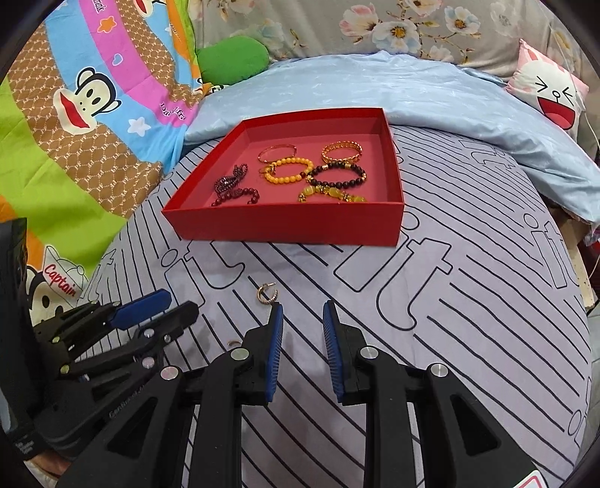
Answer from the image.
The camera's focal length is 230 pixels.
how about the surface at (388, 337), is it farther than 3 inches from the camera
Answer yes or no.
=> Yes
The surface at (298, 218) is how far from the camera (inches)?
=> 7.4 inches
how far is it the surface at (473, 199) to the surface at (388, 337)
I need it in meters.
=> 0.193 meters
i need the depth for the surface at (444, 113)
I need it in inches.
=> 12.0 inches
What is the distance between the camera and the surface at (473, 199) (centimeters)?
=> 21.0 centimeters
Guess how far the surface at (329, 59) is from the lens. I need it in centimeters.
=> 75.0 centimeters
